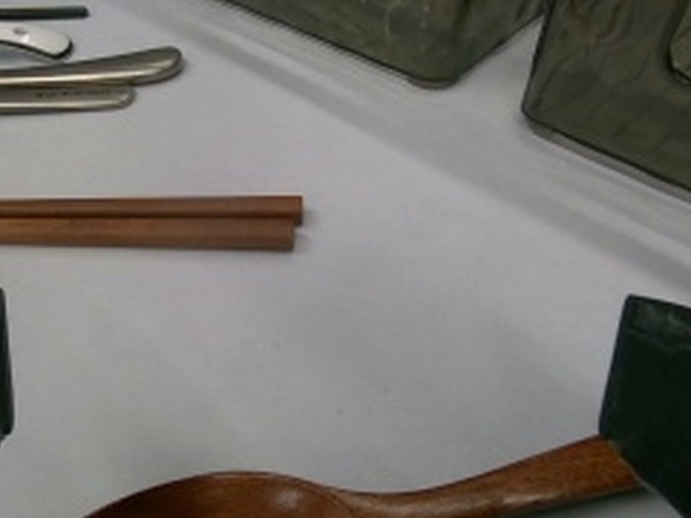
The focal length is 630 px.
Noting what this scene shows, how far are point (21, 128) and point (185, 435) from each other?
14.5 cm

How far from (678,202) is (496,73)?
75 mm

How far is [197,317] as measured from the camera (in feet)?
0.53

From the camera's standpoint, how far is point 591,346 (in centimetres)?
15.4

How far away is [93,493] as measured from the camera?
12.9 cm

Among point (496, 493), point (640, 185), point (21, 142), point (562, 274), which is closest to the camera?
point (496, 493)

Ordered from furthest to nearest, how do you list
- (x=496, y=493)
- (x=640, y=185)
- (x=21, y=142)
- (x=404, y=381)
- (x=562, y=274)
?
1. (x=21, y=142)
2. (x=640, y=185)
3. (x=562, y=274)
4. (x=404, y=381)
5. (x=496, y=493)

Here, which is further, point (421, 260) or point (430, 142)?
point (430, 142)

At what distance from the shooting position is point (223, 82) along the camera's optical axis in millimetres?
230

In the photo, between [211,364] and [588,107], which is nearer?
[211,364]

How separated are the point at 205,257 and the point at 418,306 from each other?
6.0 cm

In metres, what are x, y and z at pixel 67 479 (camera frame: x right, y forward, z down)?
(-0.062, 0.131, 0.049)

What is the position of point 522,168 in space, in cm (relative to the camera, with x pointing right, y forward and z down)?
(5.1, 19.5, -2.7)

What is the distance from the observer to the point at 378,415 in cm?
14.2

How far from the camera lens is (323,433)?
139 millimetres

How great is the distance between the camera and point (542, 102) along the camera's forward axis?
19.9 cm

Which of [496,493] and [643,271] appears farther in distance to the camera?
[643,271]

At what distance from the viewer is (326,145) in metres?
0.20

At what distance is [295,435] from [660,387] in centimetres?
7.7

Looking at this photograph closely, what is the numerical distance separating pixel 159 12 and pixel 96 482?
0.21 metres

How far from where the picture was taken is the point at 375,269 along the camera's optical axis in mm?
171

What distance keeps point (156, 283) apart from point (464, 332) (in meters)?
0.08

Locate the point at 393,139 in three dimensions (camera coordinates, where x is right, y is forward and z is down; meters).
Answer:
(0.014, 0.206, -0.038)
